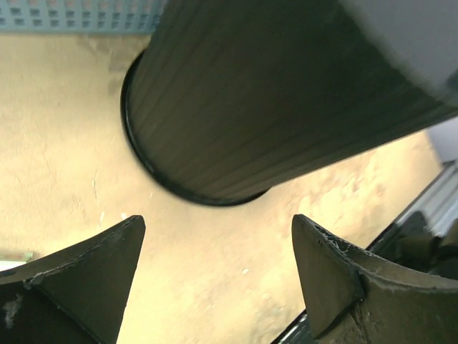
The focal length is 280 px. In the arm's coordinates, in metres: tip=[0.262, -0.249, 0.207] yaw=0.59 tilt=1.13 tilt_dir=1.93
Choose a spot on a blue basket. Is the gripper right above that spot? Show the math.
Blue basket: at (21, 16)
Spot straight below the gripper: (151, 234)
Gap right in the picture ≈ -0.141 m
Gap up in the picture ≈ 0.201 m
Picture right, in the arm's axes = (cos(yaw), sin(yaw)) = (cos(0.59), sin(0.59)) = (0.831, 0.556)
Picture up, in the arm's axes = (-sin(yaw), cos(yaw)) = (-0.556, 0.831)
Move = gap right × picture right + gap up × picture up = -0.141 × (0.831, 0.556) + 0.201 × (-0.556, 0.831) = (-0.229, 0.089) m
New position = tip + move = (0.262, -0.249) + (-0.229, 0.089) = (0.033, -0.160) m
Distance to move = √((-0.229)² + 0.089²) = 0.246 m
Lined up (within 0.02 m)? 0.246 ≥ 0.02, so no
